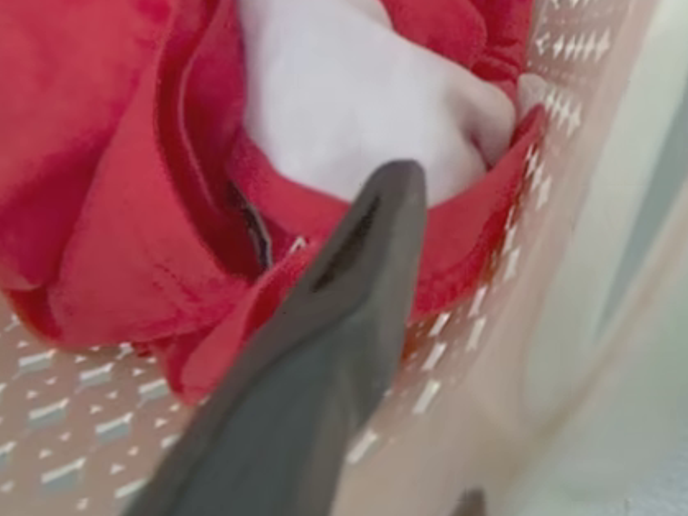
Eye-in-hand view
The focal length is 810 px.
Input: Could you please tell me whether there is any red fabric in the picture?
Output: Yes, there is.
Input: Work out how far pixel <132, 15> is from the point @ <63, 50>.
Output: 1.8 centimetres
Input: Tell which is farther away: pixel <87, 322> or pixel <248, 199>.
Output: pixel <87, 322>
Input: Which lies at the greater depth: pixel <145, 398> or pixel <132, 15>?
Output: pixel <145, 398>
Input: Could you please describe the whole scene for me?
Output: Red fabric and a piece of white fabric lie bunched together inside a pale pinkish basket with a pattern of small holes. A dark gripper finger reaches in from the bottom of the view, and the area along the right side is pale and blurry.
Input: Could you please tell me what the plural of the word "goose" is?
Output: The plural of "goose" is "geese".
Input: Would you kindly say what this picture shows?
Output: It shows a dark gripper finger over a perforated, light pinkish basket holding red and white fabric.
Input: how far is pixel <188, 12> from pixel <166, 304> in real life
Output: 6.1 centimetres
